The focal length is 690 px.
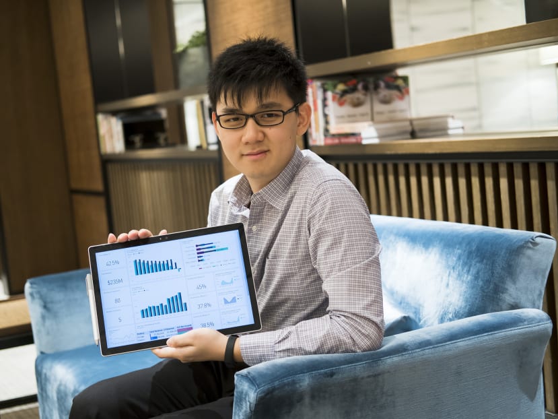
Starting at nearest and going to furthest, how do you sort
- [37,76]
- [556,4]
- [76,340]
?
[556,4]
[76,340]
[37,76]

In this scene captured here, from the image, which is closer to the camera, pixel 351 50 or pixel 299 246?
pixel 299 246

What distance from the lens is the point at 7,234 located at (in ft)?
20.4

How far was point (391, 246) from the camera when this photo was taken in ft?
6.30

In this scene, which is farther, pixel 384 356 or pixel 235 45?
pixel 235 45

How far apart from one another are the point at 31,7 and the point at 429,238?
557cm

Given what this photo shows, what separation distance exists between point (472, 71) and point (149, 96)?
2208 mm

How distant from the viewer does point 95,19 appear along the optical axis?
18.4 ft

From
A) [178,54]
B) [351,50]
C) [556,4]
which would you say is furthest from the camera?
[178,54]

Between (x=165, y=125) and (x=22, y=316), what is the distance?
3223 millimetres

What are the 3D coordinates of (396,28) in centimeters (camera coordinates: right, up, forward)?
(76, 117, 447)

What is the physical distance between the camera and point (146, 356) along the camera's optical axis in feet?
7.30

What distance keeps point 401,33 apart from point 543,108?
3.49 feet

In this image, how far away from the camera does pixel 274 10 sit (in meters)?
3.27

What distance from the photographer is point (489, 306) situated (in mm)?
1564

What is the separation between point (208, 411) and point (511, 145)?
3.99ft

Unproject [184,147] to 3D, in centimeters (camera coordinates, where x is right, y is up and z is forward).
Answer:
(-63, 41, 457)

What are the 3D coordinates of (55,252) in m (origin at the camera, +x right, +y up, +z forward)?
(-2.11, -0.41, 6.50)

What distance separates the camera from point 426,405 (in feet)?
4.46

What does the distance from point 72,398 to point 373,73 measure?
71.1 inches

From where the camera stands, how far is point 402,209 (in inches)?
105

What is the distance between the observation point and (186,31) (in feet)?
14.7

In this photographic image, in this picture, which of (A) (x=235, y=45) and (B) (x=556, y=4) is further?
(B) (x=556, y=4)
